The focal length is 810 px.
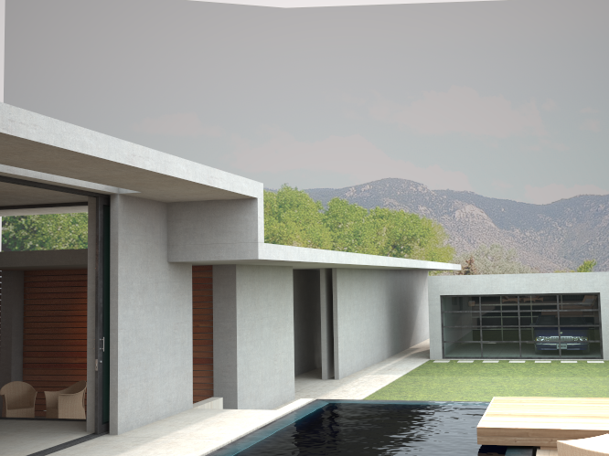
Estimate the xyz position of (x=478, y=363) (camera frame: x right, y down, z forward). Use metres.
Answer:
(5.50, 4.27, 25.34)

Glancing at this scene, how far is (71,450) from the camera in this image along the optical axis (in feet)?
33.4

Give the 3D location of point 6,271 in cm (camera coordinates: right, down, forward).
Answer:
(-600, 88, 1670)

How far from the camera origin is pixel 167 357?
41.1 ft

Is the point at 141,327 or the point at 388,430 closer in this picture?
the point at 388,430

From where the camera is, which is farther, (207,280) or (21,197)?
(207,280)

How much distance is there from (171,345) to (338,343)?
382 inches

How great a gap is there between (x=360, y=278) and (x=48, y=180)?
1551cm

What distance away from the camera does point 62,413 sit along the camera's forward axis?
1445 centimetres

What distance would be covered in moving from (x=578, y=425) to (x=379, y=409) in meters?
3.80

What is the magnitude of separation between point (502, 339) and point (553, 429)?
17551mm

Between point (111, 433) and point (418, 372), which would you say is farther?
point (418, 372)

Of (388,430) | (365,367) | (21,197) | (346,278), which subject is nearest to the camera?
(388,430)

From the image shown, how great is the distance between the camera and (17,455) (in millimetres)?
9826

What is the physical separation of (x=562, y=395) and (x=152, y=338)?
9945 millimetres

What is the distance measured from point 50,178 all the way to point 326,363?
43.6 ft

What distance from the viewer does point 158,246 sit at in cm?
1236

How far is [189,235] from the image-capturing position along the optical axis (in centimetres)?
1252

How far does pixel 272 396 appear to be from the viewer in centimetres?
1678

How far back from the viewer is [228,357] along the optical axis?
597 inches

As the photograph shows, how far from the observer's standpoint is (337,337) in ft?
71.4

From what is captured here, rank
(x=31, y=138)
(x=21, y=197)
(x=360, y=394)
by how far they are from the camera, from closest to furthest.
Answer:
(x=31, y=138), (x=21, y=197), (x=360, y=394)

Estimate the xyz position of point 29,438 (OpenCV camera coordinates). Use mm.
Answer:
(-3609, 2767, 10928)
